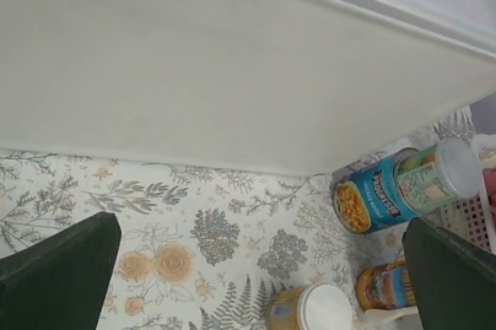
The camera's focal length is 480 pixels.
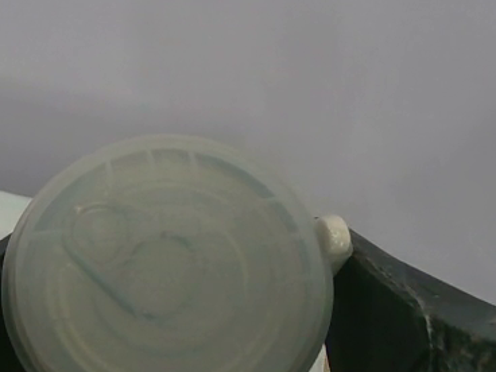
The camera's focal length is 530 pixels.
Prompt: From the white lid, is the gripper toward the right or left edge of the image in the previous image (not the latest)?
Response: Left

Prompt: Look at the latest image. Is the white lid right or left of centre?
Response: Left

